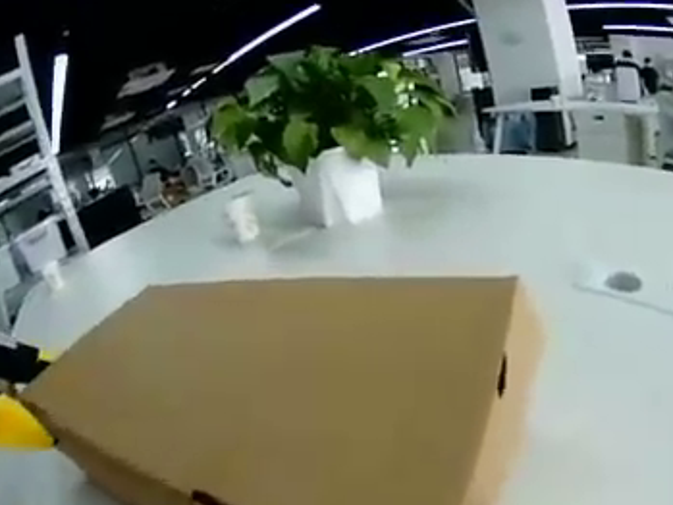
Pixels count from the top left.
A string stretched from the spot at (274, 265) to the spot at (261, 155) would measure 19.3 cm.
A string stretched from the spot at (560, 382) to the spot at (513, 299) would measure 12.3 cm.
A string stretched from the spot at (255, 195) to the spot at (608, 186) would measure 96.3 cm.
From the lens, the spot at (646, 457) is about 15.3 cm away.
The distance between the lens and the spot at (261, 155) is 64.0 cm.
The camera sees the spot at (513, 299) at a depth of 15.6 cm.
